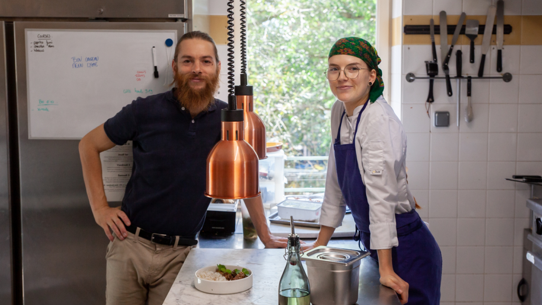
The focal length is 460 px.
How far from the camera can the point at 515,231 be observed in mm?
2748

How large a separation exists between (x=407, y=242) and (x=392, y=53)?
1481 mm

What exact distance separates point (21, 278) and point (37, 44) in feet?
3.59

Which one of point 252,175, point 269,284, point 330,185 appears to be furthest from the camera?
point 330,185

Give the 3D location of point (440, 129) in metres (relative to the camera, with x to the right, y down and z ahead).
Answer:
(1.00, -0.14, 2.71)

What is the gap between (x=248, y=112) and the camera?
125 cm

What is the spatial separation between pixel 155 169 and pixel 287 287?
2.98ft

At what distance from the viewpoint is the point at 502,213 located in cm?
274

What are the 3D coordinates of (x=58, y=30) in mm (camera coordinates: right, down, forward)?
(-939, -541, 2052)

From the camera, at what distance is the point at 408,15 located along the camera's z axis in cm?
264

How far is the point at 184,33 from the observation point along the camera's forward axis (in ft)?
6.67

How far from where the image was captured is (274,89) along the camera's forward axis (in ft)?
9.94

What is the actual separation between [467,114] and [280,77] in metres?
1.17

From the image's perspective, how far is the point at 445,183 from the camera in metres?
2.74

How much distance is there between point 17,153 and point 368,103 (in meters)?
1.60

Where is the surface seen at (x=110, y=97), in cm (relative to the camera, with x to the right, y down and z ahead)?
(-72, -24, 208)

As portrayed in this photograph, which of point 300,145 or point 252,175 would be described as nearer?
point 252,175

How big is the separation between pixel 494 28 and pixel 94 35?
2.15m

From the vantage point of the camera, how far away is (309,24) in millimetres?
2949

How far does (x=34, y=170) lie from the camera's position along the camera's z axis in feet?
6.96

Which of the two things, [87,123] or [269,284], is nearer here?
[269,284]

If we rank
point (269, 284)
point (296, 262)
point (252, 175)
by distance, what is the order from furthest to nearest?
point (269, 284) → point (296, 262) → point (252, 175)
